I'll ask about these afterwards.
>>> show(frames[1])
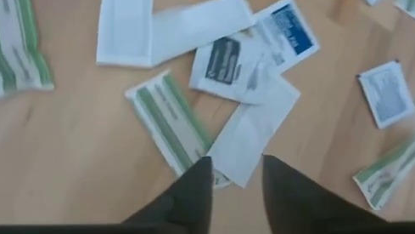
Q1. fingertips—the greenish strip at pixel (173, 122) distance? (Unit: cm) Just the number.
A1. 8.5

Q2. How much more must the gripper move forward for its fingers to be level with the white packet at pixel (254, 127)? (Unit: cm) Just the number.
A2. 8.6

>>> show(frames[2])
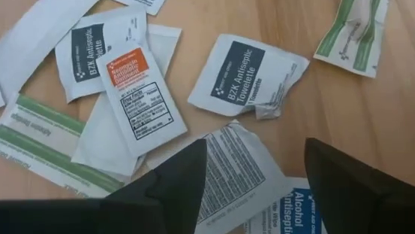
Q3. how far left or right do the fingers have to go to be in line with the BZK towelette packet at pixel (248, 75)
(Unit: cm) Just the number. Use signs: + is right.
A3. -0.3

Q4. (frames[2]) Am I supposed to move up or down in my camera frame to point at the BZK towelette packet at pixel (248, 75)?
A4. up

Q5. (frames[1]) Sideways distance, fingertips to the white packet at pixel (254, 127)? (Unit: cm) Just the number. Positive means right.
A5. 1.8

